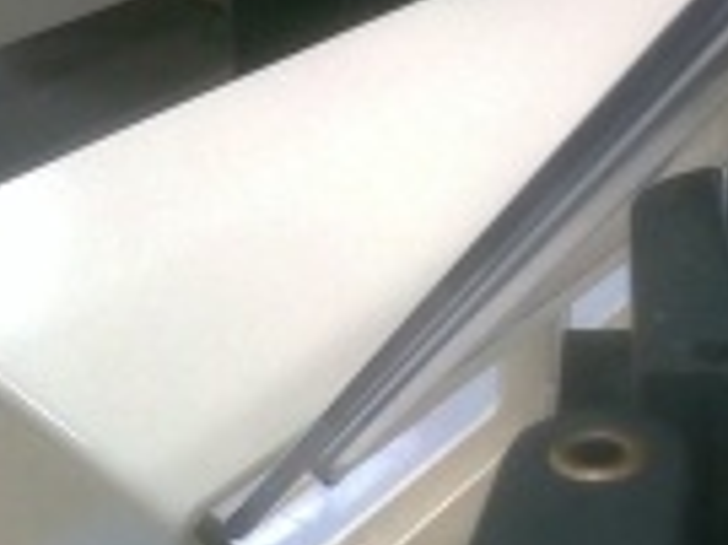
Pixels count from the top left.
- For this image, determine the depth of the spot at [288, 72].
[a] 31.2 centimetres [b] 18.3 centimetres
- b
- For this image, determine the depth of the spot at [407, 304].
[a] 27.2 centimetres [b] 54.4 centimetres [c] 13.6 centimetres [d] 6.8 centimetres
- c
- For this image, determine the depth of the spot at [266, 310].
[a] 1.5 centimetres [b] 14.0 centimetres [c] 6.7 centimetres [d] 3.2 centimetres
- b
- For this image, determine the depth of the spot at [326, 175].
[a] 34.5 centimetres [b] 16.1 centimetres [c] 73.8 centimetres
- b
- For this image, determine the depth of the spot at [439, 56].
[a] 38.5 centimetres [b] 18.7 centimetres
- b
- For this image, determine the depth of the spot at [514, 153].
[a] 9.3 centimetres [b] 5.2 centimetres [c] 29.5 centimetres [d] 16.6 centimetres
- d
